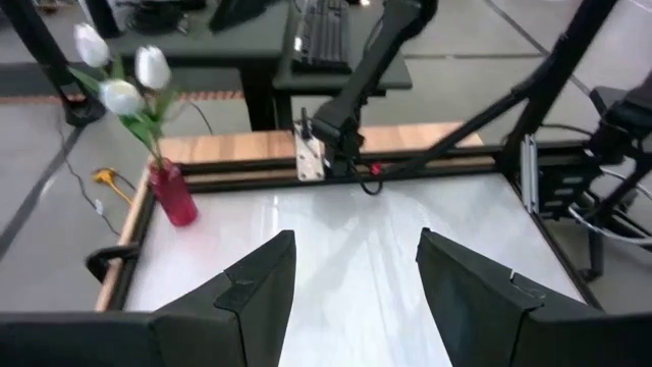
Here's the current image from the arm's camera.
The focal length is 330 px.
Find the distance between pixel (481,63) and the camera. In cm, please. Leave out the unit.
273.5
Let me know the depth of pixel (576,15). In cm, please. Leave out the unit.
48.2
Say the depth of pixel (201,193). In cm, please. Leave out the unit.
65.2
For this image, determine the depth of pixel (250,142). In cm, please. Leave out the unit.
74.9
